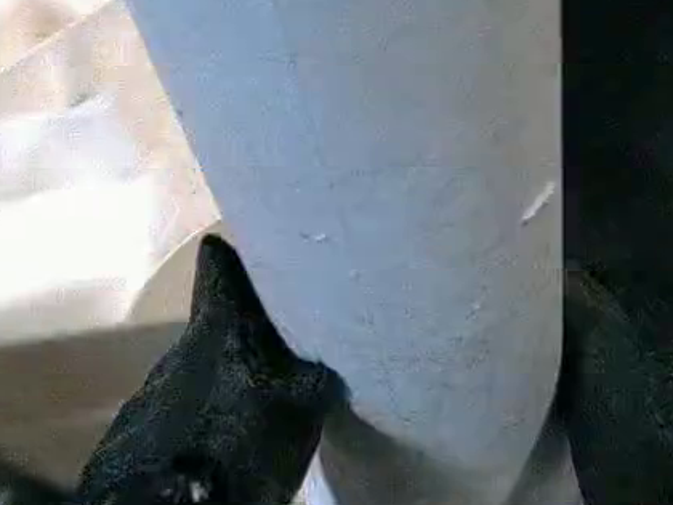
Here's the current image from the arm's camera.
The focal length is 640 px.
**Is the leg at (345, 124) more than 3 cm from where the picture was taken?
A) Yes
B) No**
A)

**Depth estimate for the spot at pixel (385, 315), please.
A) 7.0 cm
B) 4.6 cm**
A)

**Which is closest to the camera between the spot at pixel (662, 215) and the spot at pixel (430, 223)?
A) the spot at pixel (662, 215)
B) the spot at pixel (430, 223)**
B)

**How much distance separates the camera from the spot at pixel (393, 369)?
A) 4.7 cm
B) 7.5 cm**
B)

